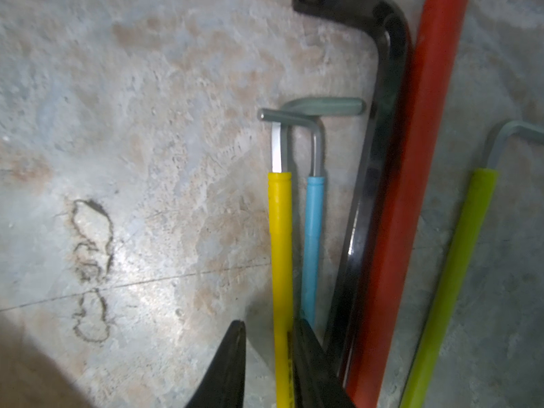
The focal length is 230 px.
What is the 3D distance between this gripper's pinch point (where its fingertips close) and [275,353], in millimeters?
11

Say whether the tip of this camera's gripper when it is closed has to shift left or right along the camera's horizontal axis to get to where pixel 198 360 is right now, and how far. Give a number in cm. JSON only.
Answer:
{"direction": "left", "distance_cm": 2.9}

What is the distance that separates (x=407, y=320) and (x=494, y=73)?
0.109 m

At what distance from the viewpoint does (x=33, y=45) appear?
7.3cm

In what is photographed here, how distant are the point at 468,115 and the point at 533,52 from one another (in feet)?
0.117

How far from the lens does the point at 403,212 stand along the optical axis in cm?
9.2

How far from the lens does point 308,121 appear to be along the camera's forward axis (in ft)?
0.292

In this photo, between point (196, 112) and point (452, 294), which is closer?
point (196, 112)

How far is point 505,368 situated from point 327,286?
0.113 m

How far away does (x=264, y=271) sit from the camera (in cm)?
9.9

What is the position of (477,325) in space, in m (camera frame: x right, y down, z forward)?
(0.104, 0.057, 0.121)

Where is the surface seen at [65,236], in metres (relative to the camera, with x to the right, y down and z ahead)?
(-0.079, 0.012, 0.085)

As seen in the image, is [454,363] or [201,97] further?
[454,363]

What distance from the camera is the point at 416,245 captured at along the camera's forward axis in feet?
0.358

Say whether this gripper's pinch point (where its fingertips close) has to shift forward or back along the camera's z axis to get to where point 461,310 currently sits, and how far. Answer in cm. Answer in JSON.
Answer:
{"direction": "forward", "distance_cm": 2.3}

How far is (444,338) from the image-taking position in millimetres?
120

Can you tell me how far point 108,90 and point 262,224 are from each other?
2.87 inches

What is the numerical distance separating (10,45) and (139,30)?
0.042m

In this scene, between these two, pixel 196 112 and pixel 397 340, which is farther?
pixel 397 340

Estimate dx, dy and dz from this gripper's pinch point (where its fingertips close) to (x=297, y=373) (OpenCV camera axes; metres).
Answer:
(0.012, 0.006, -0.013)

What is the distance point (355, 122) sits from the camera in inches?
3.72

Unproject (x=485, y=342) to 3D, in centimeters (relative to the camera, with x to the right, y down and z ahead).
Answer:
(11.0, 6.7, 12.4)

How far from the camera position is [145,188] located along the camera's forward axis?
0.086m

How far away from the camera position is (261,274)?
0.325 feet

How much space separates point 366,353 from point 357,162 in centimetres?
7.7
